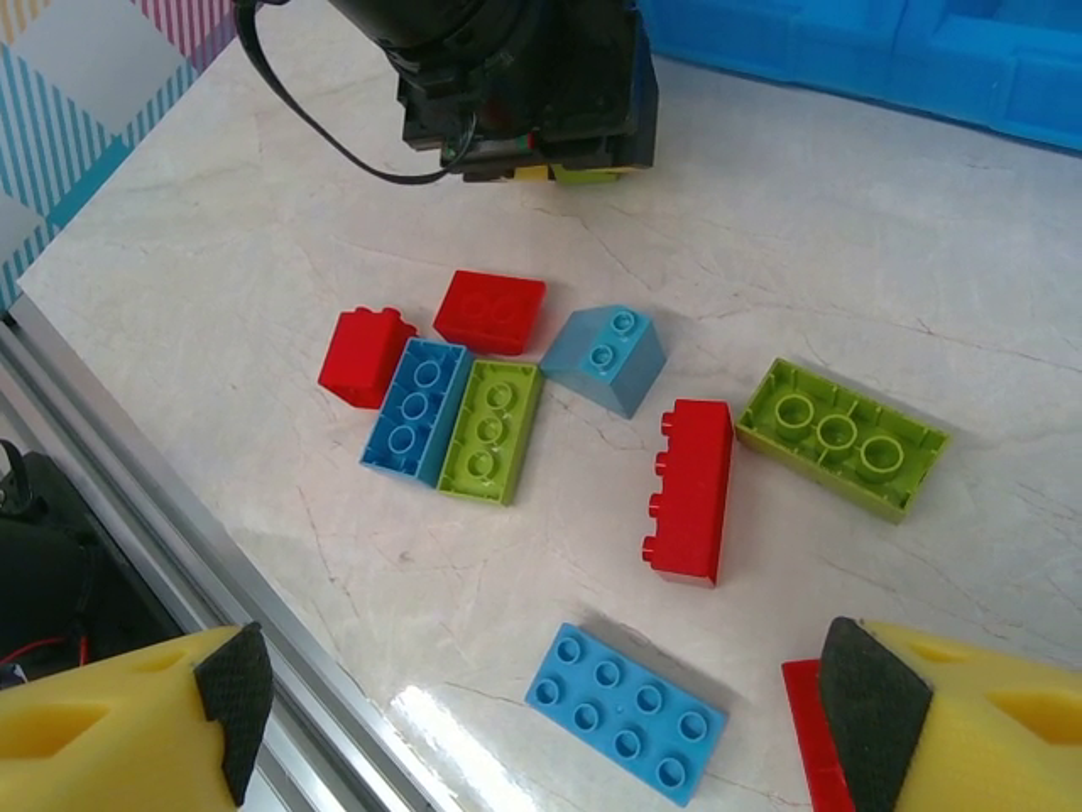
The longest side of the light blue lego at x=644, y=723 is approximately 6.3 centimeters.
For the blocky lime four-stud brick at x=847, y=440, the width is 3.4 centimeters.
The camera is separated from the blocky lime four-stud brick at x=847, y=440 by 23.6 centimeters.
The longest side of the blocky lime four-stud brick at x=847, y=440 is approximately 6.2 centimeters.
To grasp the light blue lego at x=644, y=723, the gripper must open about 3.1 centimeters.
